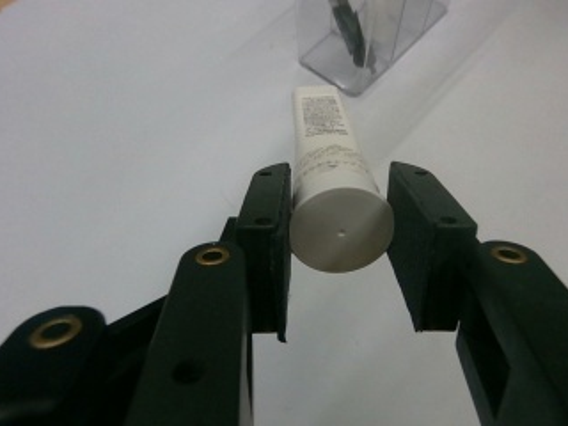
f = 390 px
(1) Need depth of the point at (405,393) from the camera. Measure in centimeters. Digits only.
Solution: 19.7
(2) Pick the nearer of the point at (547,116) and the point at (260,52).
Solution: point at (547,116)
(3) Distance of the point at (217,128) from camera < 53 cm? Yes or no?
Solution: yes
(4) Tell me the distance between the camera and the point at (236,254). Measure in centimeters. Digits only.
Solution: 7.4
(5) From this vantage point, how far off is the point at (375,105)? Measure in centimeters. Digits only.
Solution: 27.7
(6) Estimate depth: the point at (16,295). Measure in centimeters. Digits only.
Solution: 24.2
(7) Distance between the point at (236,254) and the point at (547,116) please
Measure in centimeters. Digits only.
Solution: 28.1
